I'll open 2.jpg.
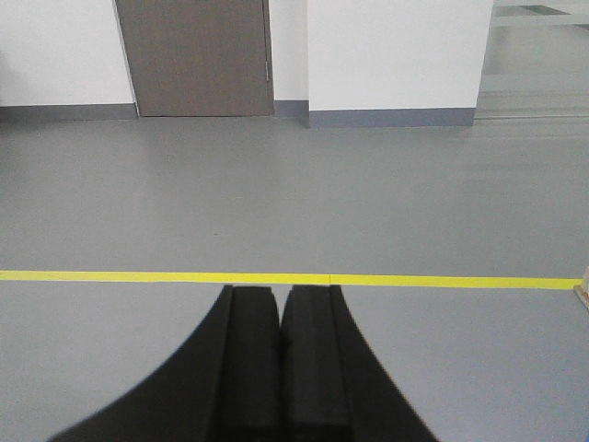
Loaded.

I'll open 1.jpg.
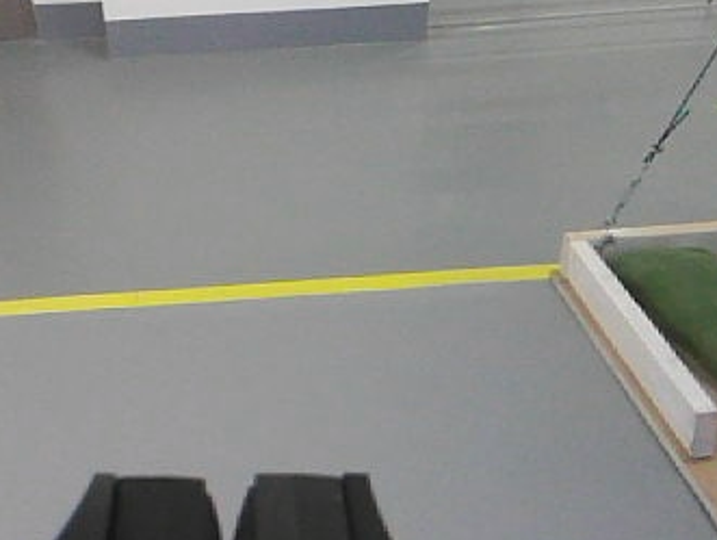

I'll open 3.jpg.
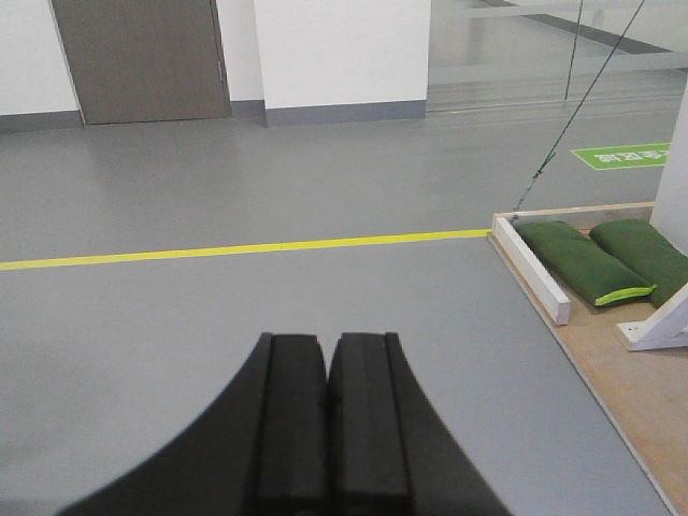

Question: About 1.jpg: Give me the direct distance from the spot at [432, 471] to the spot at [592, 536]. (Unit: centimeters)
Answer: 22

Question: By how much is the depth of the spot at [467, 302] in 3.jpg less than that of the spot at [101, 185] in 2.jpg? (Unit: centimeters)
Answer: 61

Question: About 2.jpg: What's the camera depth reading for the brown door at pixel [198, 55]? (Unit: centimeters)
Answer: 282

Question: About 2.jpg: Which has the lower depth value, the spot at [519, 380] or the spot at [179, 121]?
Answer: spot at [519, 380]

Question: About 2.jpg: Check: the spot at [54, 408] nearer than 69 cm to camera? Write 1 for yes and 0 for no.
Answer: 0

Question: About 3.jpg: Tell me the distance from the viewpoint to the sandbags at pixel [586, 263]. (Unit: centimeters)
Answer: 155

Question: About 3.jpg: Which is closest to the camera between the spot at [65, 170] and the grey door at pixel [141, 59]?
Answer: spot at [65, 170]

